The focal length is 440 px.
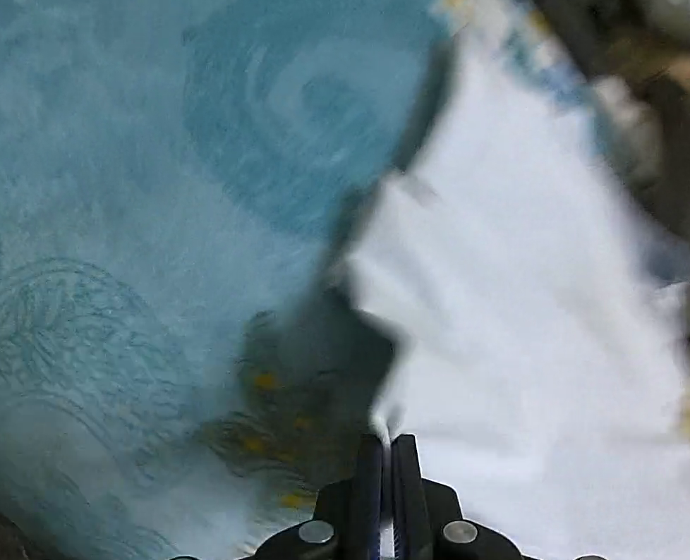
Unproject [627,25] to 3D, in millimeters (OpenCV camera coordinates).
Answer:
(312, -306, 356)

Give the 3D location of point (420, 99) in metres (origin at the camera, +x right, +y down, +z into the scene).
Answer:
(0.044, -0.111, 0.246)

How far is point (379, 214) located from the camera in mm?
214

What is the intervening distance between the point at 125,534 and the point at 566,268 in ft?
0.977

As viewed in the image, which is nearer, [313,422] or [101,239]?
[101,239]

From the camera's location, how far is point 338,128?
0.218 metres

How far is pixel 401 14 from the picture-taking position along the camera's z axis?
25.4cm

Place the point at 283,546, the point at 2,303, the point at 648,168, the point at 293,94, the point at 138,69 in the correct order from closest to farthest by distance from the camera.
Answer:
the point at 283,546, the point at 2,303, the point at 138,69, the point at 293,94, the point at 648,168

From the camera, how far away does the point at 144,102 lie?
174mm

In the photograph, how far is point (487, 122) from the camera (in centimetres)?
24.3

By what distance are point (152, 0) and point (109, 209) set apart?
0.121m

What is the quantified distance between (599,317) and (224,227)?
25.9cm

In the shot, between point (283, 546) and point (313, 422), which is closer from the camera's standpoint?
point (283, 546)

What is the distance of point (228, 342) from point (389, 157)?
0.129 m

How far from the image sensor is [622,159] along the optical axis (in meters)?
0.355

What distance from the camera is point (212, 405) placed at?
173mm

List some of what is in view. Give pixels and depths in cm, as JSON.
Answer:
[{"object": "pale blue shirt", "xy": [521, 287], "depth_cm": 24.5}, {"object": "teal patterned bedspread", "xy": [41, 132], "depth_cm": 15.1}]

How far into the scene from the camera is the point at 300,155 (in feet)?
0.674
